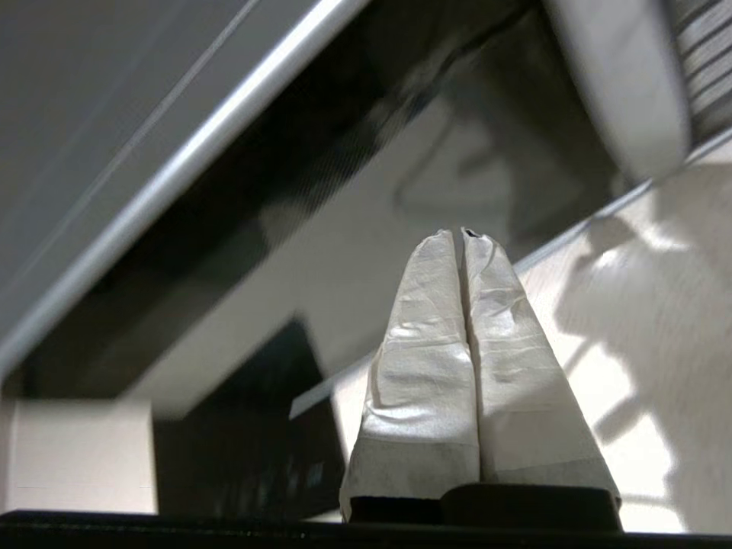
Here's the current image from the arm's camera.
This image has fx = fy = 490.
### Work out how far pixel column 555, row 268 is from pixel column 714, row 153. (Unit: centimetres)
Estimated: 13.1 cm.

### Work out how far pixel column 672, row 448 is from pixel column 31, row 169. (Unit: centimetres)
Estimated: 40.1 cm.

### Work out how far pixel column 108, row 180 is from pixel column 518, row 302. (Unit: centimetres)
Estimated: 18.3 cm.

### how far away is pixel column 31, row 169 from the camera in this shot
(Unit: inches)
Its depth is about 10.3 in.

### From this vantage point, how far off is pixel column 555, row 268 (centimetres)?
Around 36.7 cm.

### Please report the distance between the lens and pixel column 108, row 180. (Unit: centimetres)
Pixel column 108, row 180 sits about 21.0 cm away.

